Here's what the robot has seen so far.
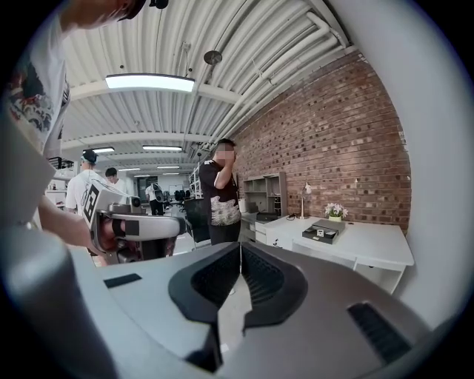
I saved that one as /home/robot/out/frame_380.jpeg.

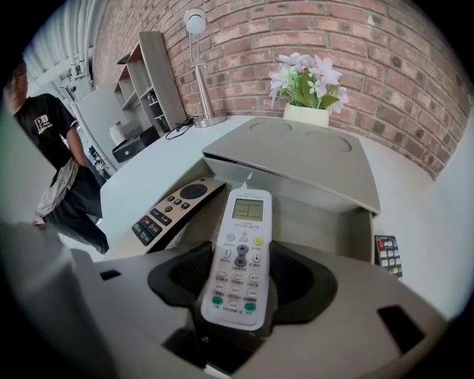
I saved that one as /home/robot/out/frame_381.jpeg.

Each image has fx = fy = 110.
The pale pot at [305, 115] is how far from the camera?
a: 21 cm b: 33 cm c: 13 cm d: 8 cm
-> a: 21 cm
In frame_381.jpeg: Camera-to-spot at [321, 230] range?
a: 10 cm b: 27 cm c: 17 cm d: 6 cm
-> a: 10 cm
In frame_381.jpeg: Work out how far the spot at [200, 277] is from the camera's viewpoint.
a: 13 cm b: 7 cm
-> b: 7 cm
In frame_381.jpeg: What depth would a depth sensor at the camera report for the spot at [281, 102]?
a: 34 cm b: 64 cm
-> a: 34 cm
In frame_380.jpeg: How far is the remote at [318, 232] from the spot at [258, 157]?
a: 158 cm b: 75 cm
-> a: 158 cm
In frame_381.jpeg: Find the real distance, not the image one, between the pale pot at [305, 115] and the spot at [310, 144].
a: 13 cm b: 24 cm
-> a: 13 cm
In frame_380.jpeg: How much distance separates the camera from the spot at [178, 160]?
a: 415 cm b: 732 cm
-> a: 415 cm
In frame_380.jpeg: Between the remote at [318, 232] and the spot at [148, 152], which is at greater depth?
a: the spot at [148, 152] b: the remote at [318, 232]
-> a: the spot at [148, 152]
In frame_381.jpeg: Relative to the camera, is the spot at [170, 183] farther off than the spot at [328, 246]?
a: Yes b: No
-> a: Yes
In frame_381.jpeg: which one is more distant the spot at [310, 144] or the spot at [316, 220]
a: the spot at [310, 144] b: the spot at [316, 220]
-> a: the spot at [310, 144]
